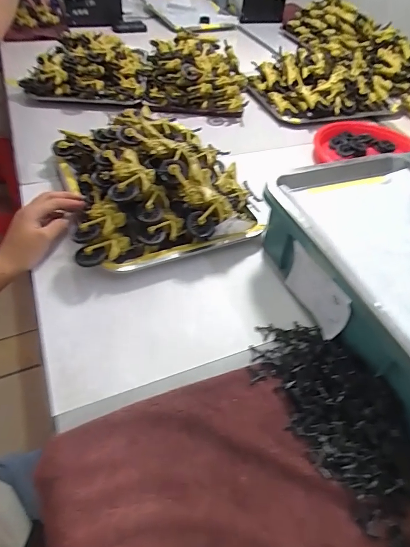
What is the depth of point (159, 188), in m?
0.501
